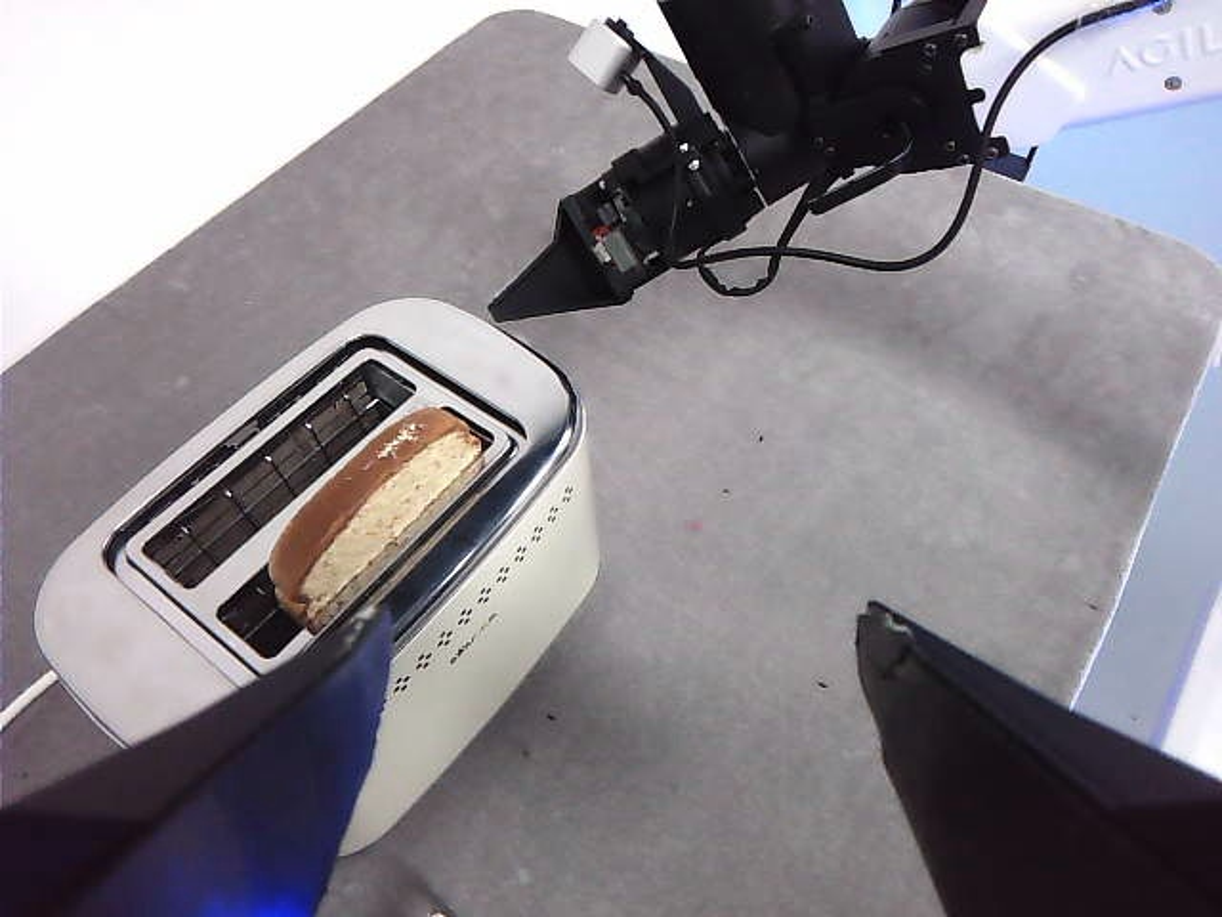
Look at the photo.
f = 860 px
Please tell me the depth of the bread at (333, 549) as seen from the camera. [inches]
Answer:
13.3
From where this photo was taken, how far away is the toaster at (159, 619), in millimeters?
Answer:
372
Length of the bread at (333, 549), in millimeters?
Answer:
102
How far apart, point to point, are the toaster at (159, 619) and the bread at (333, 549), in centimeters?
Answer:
9.7
